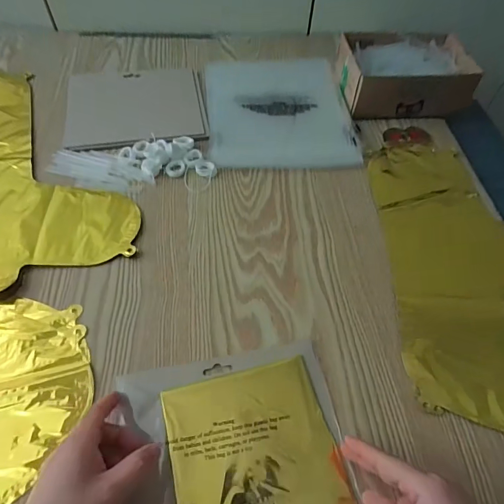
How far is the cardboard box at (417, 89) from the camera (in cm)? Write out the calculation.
Opposite edges: (336, 71), (482, 71)
Real size ≈ 22.5 cm
Size in the image = 482 - 336 = 146 px
Focal length ≈ 380 px
Distance = focal length · real size / size in the image = 380 · 22.5 / 146 = 58.6 cm
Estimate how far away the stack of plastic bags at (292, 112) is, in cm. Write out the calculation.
Opposite edges: (207, 116), (351, 117)
Real size ≈ 21.6 cm
Size in the image = √((351 - 207)² + (117 - 116)²) = 144 px
Distance = focal length · real size / size in the image = 380 · 21.6 / 144 = 57.0 cm
